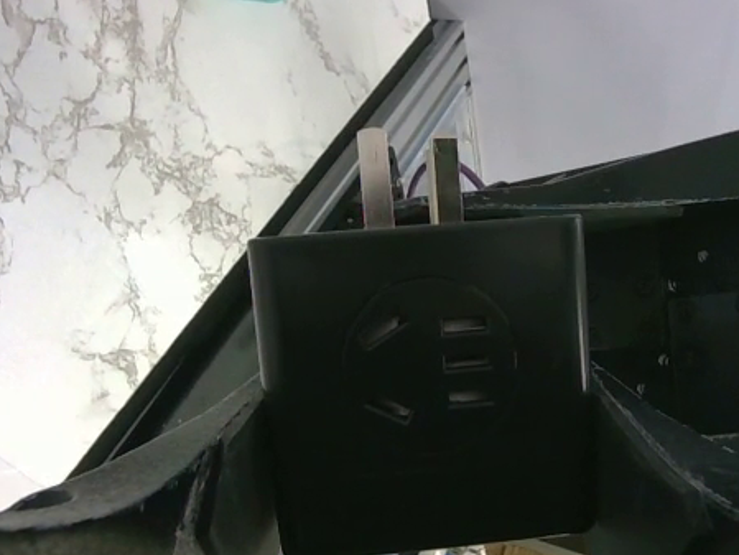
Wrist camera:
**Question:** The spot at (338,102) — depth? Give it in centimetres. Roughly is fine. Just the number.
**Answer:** 51

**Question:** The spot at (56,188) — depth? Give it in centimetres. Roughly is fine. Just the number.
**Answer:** 32

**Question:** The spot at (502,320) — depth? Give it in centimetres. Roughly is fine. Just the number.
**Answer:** 11

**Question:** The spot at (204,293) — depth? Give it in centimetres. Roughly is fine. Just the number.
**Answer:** 42

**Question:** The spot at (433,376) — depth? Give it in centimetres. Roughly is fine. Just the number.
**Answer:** 11

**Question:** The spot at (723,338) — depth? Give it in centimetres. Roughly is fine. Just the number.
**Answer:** 18

